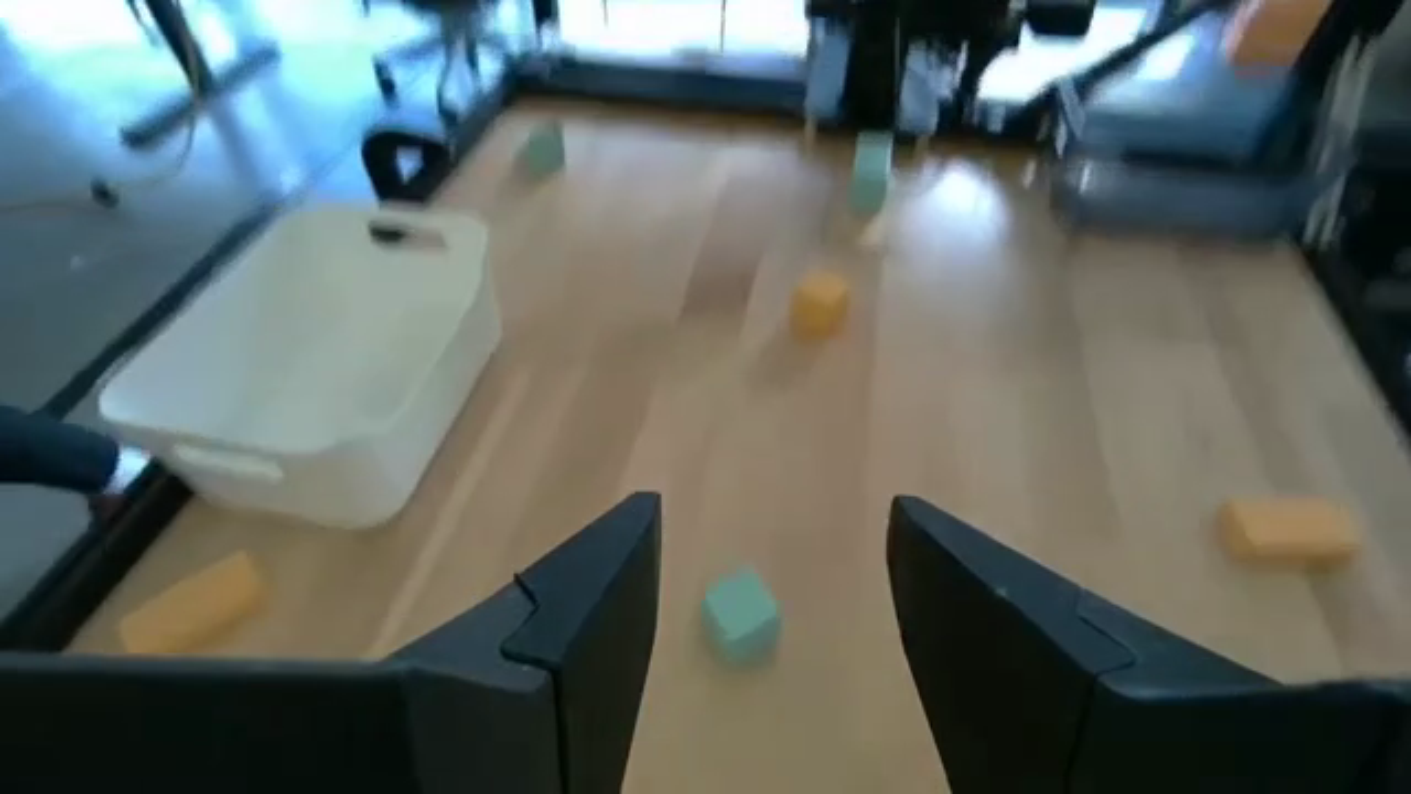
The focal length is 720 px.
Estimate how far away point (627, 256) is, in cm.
57.0
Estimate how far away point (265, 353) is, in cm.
46.1
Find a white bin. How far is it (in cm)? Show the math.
Location: (292, 395)
Endpoints: (214, 501), (422, 213)
Size in the image = √((422 − 214)² + (501 − 213)²) = 355 px
True size ≈ 21.7 cm
Depth = focal length × true size / size in the image = 720 × 21.7 / 355 = 44.0 cm
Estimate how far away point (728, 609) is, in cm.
34.0
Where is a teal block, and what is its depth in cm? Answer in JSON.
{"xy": [541, 155], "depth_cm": 65.7}
